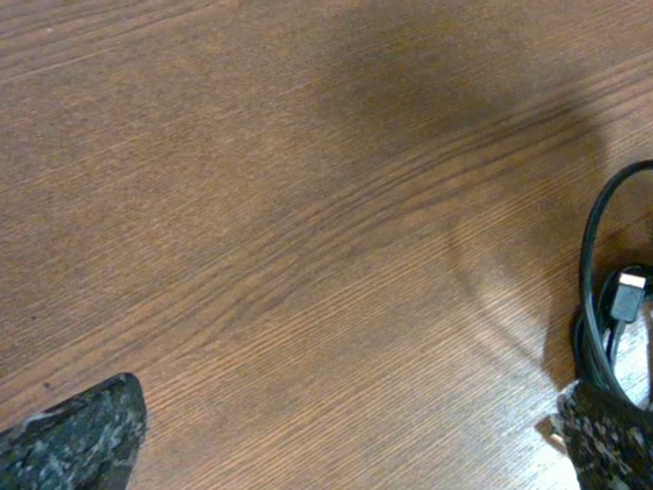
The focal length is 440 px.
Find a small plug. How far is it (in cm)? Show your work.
Pixel: (627, 301)
Opposite edges: (622, 320), (635, 275)
Size in pixels = √((635 − 622)² + (320 − 275)²) = 47 px
Real size ≈ 2.6 cm
Depth = focal length × real size / size in pixels = 440 × 2.6 / 47 = 24.3 cm
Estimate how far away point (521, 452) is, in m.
0.253
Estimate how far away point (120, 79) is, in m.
0.243
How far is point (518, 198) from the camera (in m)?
0.282
